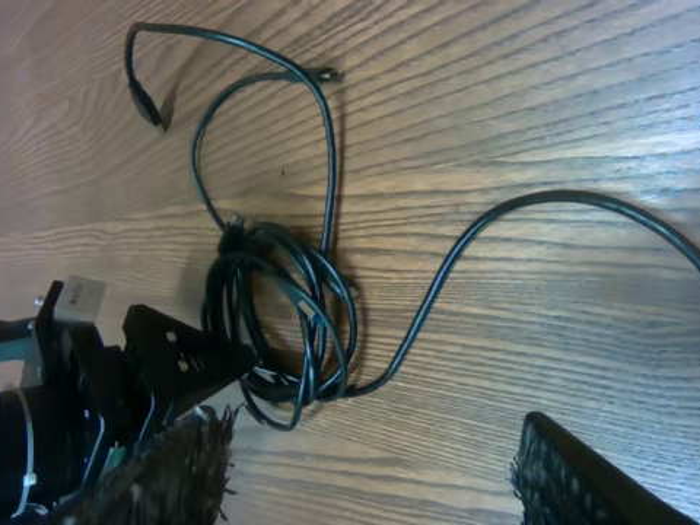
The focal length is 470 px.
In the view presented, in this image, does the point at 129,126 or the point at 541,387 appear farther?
the point at 129,126

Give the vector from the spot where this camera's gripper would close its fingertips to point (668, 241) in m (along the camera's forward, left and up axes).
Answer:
(0.077, -0.116, 0.042)

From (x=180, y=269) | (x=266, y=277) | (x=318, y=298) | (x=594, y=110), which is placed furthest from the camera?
(x=180, y=269)

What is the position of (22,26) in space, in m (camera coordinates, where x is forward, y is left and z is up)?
(0.512, 0.341, 0.246)

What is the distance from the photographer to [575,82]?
18.5 cm

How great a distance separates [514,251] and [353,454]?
0.170 m

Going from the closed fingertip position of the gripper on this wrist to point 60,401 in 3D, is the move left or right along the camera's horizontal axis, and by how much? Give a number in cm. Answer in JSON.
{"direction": "left", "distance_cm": 14.6}

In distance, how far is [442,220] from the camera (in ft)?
0.768

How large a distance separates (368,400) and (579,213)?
0.163 m

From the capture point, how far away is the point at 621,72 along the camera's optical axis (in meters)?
0.174

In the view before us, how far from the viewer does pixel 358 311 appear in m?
0.279

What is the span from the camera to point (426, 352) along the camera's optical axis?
0.829 feet

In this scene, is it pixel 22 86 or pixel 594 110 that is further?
pixel 22 86

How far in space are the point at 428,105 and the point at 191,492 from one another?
0.199 m

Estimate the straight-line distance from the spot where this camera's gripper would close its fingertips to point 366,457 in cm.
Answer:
21.6

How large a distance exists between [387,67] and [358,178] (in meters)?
0.059

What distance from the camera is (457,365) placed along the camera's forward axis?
0.242m

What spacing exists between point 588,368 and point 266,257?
0.198 m

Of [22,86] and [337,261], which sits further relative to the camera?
[22,86]

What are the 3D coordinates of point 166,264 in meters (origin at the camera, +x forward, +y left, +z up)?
(0.404, 0.151, -0.002)

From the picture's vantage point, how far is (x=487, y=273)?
0.223 m

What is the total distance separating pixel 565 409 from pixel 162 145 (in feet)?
1.109

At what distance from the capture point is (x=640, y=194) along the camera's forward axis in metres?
0.177

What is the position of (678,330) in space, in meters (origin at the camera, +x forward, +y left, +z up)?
(0.176, -0.128, -0.026)

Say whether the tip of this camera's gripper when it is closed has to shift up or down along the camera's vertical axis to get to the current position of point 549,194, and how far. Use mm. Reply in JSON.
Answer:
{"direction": "up", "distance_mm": 64}

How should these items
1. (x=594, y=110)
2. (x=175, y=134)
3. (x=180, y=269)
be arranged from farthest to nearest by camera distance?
(x=180, y=269) → (x=175, y=134) → (x=594, y=110)

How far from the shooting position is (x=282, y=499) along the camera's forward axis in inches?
14.01
